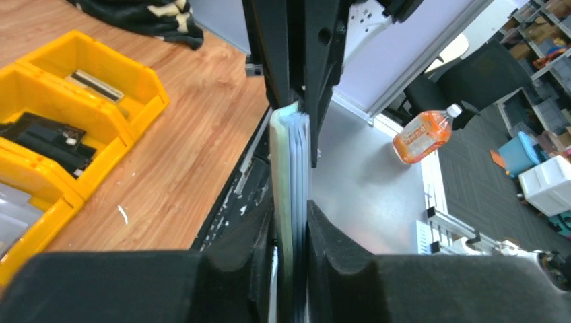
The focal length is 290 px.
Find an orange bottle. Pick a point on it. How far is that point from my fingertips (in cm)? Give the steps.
Where the fingertips would meet: pixel (289, 200), depth ≈ 14.9 cm
Orange bottle: pixel (423, 136), depth ≈ 79.9 cm
Ahead = object depth - fingertip depth = 79.9 - 14.9 = 65.0 cm
Right of the fingertips ≈ 36.6 cm
Down from the fingertips ≈ -9.7 cm
Total distance = √(ahead² + right² + down²) = √(65.0² + 36.6² + (-9.7)²) = 75.2 cm
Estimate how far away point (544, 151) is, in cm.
334.0
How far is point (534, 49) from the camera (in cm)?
419.5
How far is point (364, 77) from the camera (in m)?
0.859
